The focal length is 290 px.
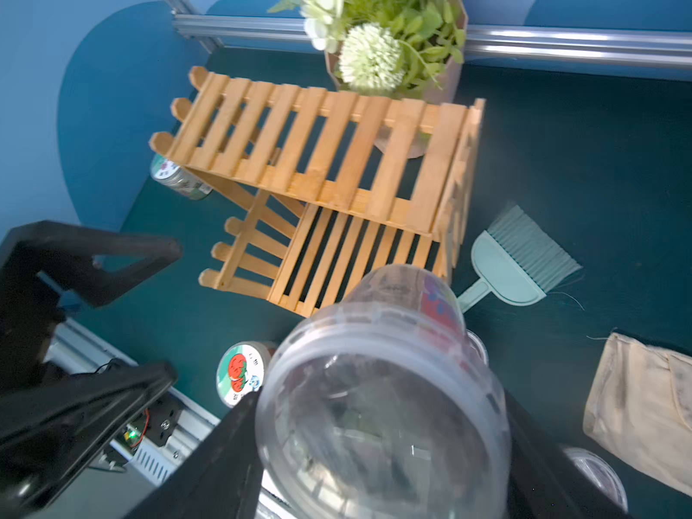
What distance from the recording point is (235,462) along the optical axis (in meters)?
0.082

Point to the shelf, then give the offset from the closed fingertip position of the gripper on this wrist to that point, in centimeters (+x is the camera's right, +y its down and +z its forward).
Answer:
[331,147], offset (-1.9, -13.6, 14.9)

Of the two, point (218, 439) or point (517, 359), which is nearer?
point (218, 439)

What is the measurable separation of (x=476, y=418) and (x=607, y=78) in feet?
2.104

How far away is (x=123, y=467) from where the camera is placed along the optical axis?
560 mm

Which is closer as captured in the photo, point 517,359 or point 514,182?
point 517,359

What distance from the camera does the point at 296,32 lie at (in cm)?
60.2

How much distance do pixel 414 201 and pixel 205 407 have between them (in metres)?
0.525

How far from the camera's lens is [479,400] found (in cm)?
6.7

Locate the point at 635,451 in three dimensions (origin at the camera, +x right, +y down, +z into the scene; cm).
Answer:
(34.1, 21.1, 33.0)

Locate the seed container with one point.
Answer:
(381,396)

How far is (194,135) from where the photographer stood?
11.83 inches

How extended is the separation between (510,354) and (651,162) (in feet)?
1.130

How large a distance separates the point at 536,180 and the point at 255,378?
516 millimetres

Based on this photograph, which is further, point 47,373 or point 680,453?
point 680,453

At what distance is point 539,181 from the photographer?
17.47 inches

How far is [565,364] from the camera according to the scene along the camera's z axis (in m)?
0.380

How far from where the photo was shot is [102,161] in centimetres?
67.5

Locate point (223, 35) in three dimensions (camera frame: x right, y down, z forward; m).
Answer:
(-0.291, -0.502, 0.692)
